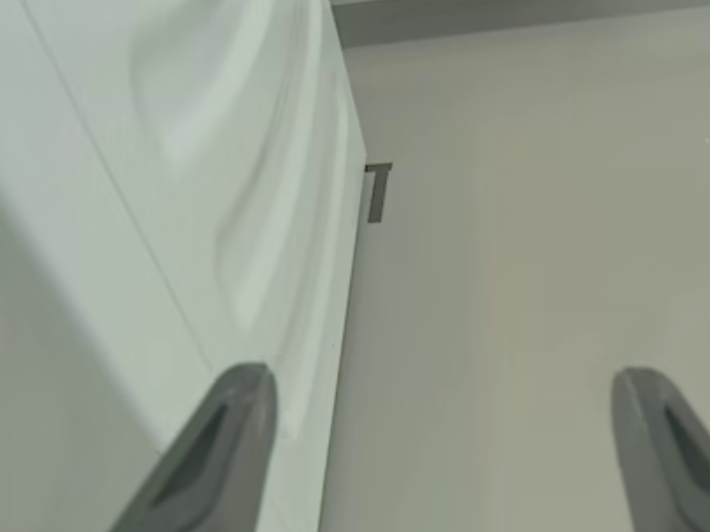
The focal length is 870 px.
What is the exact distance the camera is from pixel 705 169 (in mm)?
628

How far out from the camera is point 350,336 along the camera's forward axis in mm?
576

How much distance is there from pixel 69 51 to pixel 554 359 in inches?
14.16

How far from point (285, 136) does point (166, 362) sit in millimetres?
198

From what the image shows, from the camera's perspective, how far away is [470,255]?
0.612 metres

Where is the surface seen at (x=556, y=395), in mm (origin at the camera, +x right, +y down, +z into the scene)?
(120, 77, 506)

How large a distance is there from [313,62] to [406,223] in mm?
153

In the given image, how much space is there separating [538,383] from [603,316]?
68 mm

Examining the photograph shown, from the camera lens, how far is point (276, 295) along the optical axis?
0.428 m

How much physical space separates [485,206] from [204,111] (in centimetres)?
33.2

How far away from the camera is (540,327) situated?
0.547 m

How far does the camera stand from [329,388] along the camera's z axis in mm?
513

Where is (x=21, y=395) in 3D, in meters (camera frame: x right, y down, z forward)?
(-0.105, 0.041, 0.278)

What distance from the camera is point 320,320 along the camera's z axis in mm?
513

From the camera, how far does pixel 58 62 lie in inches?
9.87

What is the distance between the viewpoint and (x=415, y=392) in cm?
52.9

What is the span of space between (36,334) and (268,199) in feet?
0.612

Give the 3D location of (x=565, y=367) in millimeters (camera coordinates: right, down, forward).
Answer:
(128, 62, 519)

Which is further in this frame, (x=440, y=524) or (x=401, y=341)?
(x=401, y=341)
